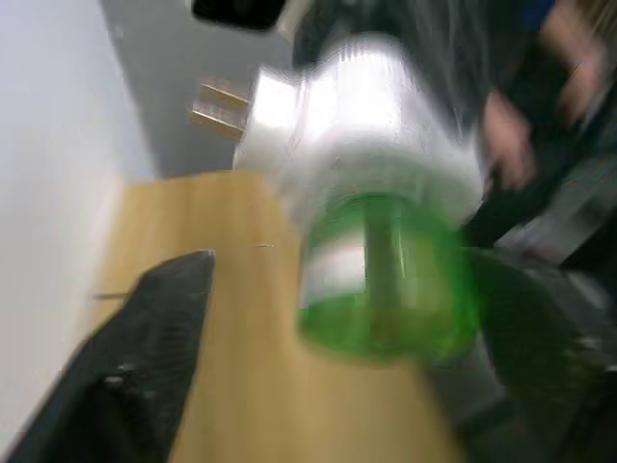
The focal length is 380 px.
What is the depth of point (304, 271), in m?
0.087
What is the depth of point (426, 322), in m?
0.078
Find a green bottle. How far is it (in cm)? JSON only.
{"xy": [388, 291], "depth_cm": 7.6}
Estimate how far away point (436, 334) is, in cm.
7.9
